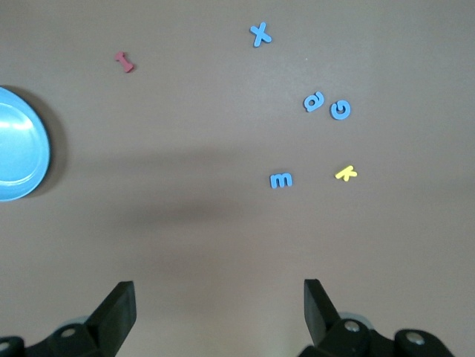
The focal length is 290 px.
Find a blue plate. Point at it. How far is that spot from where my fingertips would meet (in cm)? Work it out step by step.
Where the fingertips would meet: pixel (220, 284), depth ≈ 16.4 cm
Blue plate: pixel (24, 137), depth ≈ 50.1 cm
Ahead = object depth − fingertip depth = 50.1 − 16.4 = 33.7 cm
Right of the fingertips ≈ -36.9 cm
Down from the fingertips ≈ -13.3 cm
Distance = √(ahead² + right² + down²) = √(33.7² + (-36.9)² + (-13.3)²) = 51.7 cm
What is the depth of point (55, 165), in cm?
52.1
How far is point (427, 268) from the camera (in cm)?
55.2
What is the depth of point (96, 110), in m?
0.50
